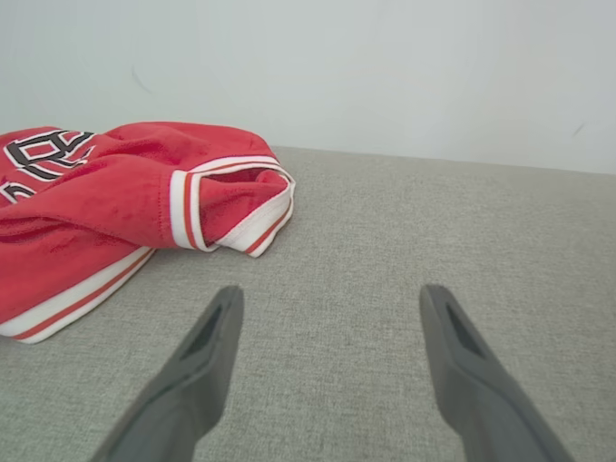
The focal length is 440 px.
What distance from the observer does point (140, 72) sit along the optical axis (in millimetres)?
622

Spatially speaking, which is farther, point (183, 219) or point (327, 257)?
point (327, 257)

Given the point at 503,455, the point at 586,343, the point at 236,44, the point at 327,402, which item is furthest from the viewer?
the point at 236,44

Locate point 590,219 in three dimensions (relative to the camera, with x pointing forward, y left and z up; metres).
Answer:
(0.323, -0.213, 0.009)

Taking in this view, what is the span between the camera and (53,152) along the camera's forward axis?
30.2 cm

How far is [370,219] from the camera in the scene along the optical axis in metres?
0.316

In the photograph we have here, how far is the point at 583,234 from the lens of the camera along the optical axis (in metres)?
0.302

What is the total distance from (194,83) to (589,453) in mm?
600

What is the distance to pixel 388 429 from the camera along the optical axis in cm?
17.7

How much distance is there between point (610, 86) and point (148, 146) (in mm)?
562

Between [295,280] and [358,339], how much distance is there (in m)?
0.057

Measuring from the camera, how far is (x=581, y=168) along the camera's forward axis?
0.600m

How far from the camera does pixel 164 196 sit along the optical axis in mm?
249

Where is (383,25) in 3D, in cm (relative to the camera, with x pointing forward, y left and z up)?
(56.0, -9.2, 24.7)

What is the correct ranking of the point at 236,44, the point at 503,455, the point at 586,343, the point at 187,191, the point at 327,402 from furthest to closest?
the point at 236,44
the point at 187,191
the point at 586,343
the point at 327,402
the point at 503,455

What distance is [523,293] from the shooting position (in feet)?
0.802

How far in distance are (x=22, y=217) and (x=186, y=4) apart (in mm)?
447

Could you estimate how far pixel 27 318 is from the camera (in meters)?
0.216

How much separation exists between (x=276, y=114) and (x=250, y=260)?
0.391 m

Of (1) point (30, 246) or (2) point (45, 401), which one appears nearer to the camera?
(2) point (45, 401)

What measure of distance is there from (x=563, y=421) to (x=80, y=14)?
68.5cm

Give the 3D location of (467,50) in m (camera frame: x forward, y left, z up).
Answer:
(0.558, -0.197, 0.221)
